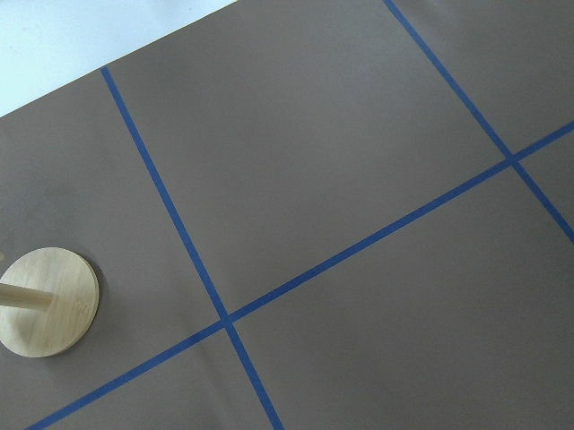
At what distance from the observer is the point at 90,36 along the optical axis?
2.266 ft

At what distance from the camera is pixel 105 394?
465 millimetres

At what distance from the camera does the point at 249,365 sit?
465 mm

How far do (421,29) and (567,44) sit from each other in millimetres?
194

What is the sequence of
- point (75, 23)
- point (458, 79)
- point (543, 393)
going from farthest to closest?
point (75, 23) → point (458, 79) → point (543, 393)

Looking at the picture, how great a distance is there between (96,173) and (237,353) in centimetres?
29.2

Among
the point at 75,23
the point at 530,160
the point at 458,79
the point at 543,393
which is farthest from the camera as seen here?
the point at 75,23

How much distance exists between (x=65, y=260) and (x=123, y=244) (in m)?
0.067

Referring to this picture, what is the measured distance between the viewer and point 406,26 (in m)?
0.579

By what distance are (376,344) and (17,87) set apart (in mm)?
673

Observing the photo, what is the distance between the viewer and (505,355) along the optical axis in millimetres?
454

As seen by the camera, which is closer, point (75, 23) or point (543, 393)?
point (543, 393)

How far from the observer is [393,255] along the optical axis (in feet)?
1.611

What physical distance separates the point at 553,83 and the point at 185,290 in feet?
1.769

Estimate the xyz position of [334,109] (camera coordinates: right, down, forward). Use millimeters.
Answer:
(61, -142, 548)

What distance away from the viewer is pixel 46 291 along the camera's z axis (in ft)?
1.596

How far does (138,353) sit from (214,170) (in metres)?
0.235

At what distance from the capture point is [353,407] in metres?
0.448

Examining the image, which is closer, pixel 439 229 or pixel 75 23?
pixel 439 229

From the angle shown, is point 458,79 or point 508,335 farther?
point 458,79

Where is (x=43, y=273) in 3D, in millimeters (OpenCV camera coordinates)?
(-289, 67, 493)

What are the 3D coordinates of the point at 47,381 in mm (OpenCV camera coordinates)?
(-272, 186, 471)

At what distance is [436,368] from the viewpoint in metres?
0.454
